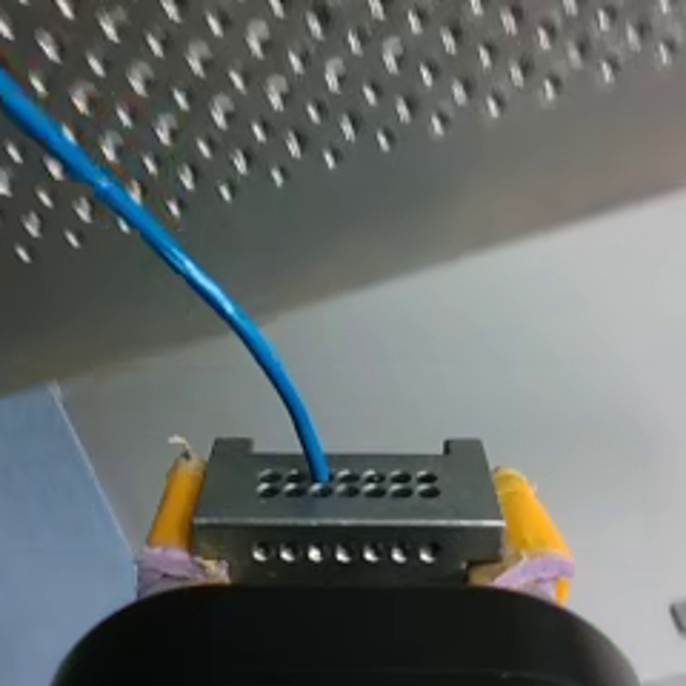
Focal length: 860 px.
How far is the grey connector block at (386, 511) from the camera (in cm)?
11.2
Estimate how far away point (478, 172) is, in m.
0.322
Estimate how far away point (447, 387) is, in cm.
62.1
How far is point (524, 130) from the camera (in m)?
0.311
